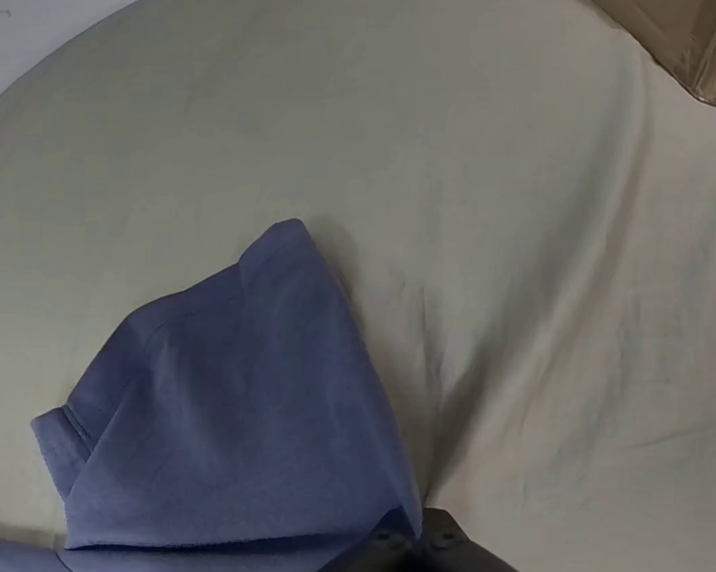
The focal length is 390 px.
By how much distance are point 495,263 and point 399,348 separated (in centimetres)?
5.3

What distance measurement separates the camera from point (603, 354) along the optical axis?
12.5cm

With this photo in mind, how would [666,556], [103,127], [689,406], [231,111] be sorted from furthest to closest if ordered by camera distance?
[103,127] > [231,111] > [689,406] > [666,556]

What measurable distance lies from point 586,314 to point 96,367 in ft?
0.711

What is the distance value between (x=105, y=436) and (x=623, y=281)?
0.236 meters

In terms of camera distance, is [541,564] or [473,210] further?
[473,210]

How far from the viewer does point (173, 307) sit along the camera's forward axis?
166mm

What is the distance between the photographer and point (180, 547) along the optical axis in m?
0.125

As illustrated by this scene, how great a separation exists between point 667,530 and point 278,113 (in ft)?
0.924

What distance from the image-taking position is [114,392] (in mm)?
153

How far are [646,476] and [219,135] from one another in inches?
10.84

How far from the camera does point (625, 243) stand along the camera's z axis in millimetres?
146

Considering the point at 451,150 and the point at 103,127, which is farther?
the point at 103,127

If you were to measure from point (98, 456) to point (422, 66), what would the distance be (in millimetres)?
279

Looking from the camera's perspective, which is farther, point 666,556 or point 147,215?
point 147,215

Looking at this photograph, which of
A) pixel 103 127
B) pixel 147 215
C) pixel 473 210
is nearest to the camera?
pixel 473 210

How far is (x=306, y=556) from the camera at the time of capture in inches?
4.48

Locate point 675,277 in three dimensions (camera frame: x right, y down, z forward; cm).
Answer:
(14.1, -1.0, 13.5)

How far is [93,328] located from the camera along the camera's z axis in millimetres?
171

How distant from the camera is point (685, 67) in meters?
0.207

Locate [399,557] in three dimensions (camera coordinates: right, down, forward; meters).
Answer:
(0.008, 0.060, 0.071)

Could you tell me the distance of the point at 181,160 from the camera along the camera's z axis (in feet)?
0.710

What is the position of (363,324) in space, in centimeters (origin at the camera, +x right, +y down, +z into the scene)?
(0.2, 1.4, 14.6)
